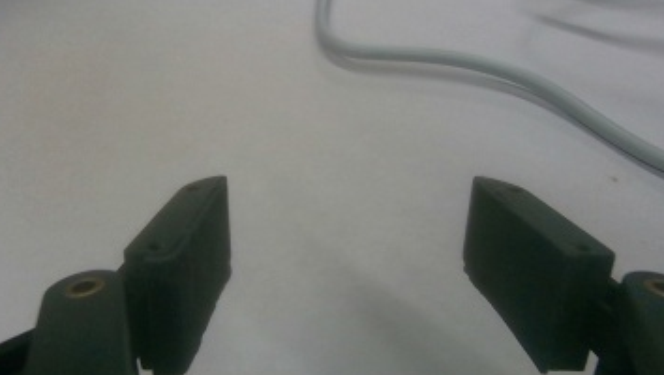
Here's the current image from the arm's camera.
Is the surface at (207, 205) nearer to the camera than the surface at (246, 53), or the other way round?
The surface at (207, 205)
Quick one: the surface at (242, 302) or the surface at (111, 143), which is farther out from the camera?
The surface at (111, 143)
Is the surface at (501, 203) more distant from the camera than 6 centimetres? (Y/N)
Y
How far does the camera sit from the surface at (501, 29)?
Approximately 22.5 centimetres
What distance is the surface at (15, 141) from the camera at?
Approximately 20.1 centimetres
